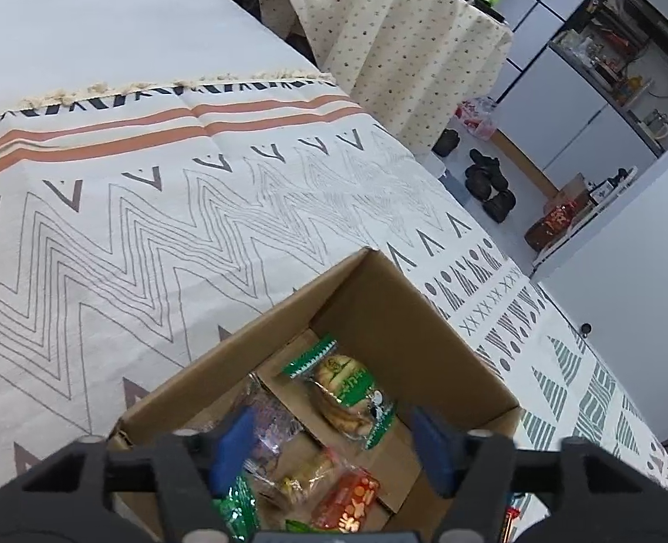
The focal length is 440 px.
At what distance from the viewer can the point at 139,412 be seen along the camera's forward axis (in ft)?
0.480

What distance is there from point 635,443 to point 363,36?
79.5 cm

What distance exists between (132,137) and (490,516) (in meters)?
0.428

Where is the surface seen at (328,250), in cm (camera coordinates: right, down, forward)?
(-0.5, -2.0, 41.6)

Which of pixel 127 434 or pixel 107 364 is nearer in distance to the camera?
pixel 127 434

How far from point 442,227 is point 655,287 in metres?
1.157

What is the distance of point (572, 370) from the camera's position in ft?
1.704

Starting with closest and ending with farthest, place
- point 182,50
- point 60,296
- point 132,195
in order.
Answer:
point 60,296 < point 132,195 < point 182,50

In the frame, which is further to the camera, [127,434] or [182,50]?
[182,50]

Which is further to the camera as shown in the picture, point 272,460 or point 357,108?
point 357,108

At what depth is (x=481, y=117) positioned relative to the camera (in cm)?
226.9

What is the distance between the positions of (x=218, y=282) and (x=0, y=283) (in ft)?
0.539

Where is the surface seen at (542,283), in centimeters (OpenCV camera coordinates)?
(77.6, 3.5, 149.7)

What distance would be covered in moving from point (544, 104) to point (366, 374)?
2522 millimetres

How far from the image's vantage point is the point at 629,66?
2136 mm

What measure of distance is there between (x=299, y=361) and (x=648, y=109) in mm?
3004

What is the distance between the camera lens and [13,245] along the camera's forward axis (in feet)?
0.814

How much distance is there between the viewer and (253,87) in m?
0.551

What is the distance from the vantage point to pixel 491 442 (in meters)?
0.092

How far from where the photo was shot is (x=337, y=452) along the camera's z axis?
0.265 metres

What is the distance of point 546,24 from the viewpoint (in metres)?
2.379

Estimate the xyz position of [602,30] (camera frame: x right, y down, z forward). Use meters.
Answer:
(1.722, -1.612, 2.116)

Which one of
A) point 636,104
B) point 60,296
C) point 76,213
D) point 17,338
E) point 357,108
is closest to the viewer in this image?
point 17,338
